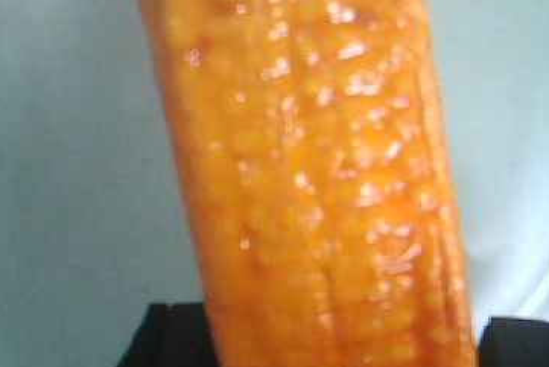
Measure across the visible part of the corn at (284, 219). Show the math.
Actual size ≈ 3.2 cm
Edge pixels: (194, 238), (450, 185)
Size in pixels = √((450 - 194)² + (238 - 185)²) = 261 px
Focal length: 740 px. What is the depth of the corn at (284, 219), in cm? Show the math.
Distance = focal length × actual size / size in pixels = 740 × 3.2 / 261 = 9.1 cm
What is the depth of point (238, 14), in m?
0.084
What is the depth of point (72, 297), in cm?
13.7
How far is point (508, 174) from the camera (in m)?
0.145
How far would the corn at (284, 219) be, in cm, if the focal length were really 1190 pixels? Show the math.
Distance = focal length × actual size / size in pixels = 1190 × 3.2 / 261 = 14.6 cm
